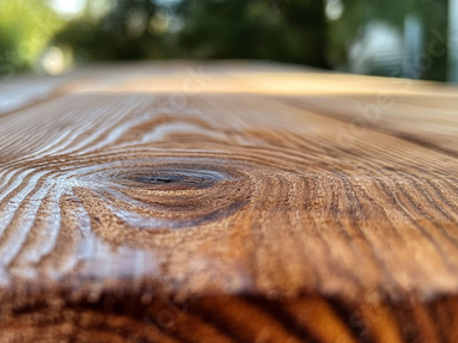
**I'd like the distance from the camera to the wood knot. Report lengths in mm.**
215

